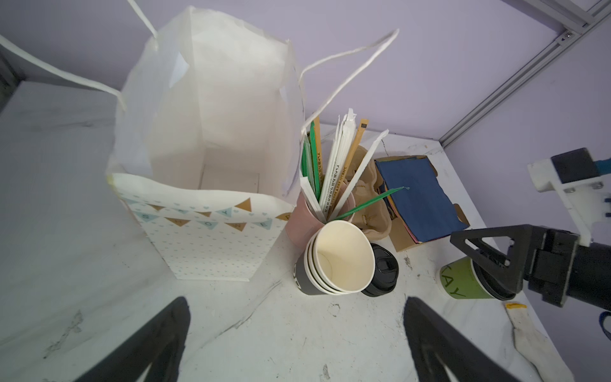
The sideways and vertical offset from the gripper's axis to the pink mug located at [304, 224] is 0.6 cm right and 12.6 cm down.
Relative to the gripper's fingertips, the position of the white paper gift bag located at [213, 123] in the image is higher.
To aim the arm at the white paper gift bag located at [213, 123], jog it 14.4 cm left and 1.7 cm up.
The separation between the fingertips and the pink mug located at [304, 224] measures 26.6 cm.
